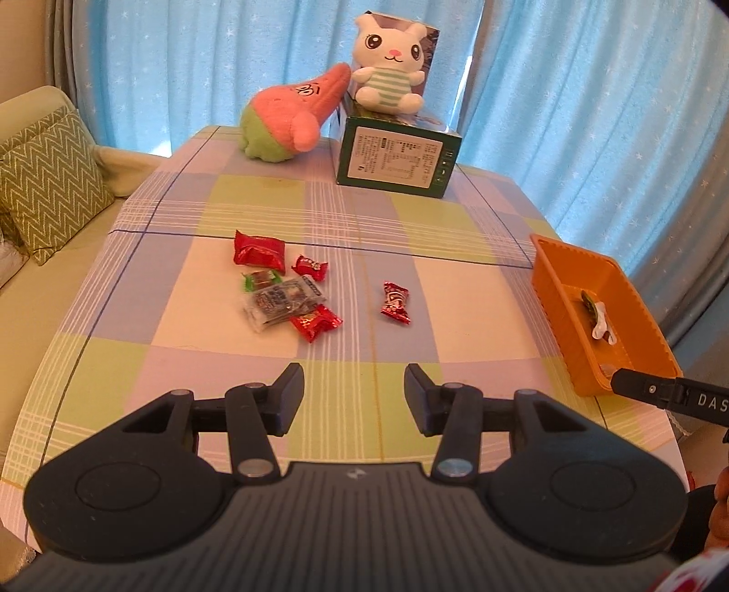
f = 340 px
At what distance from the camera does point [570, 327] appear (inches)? about 14.1 in
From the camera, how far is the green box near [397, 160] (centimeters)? about 55.2 cm
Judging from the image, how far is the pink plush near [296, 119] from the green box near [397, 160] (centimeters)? about 18.9 cm
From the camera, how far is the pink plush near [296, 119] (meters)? about 0.536 m
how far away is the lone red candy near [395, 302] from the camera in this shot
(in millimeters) about 377 mm
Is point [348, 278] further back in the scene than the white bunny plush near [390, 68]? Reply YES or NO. NO
